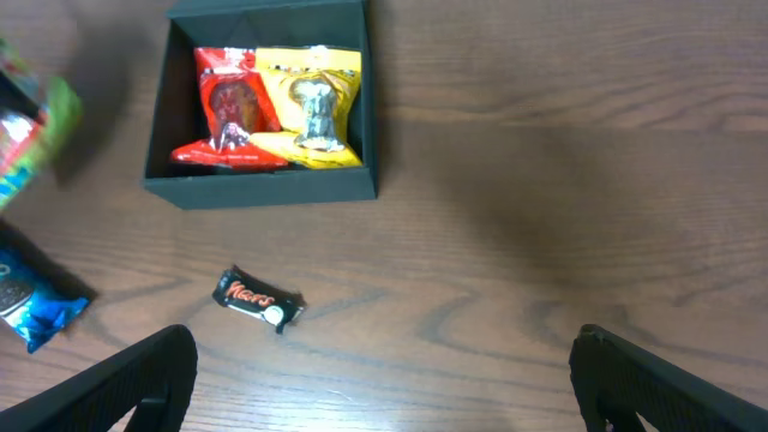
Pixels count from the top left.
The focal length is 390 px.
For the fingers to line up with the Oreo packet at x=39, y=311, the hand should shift 30.8 cm left.
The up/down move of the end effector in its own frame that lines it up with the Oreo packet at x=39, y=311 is 15.2 cm down.
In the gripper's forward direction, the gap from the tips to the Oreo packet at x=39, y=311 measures 20.5 cm.
